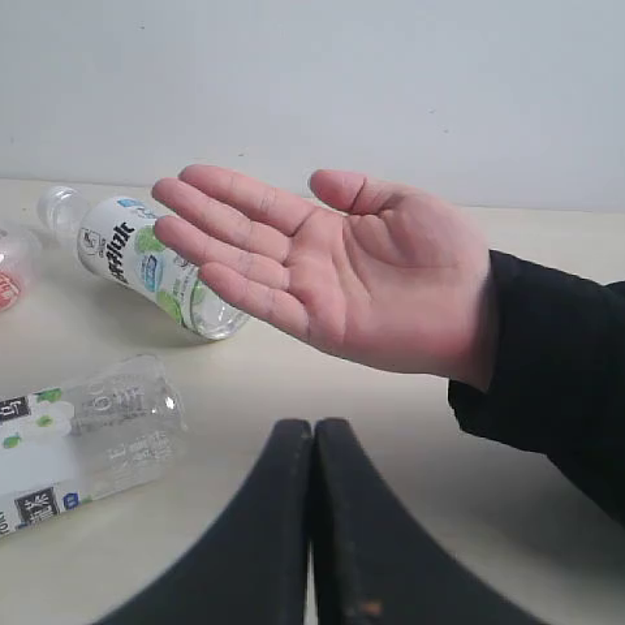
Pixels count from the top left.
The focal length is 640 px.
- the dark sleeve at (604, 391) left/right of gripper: right
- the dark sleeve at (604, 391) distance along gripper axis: 0.11 metres
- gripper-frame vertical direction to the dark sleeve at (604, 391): down
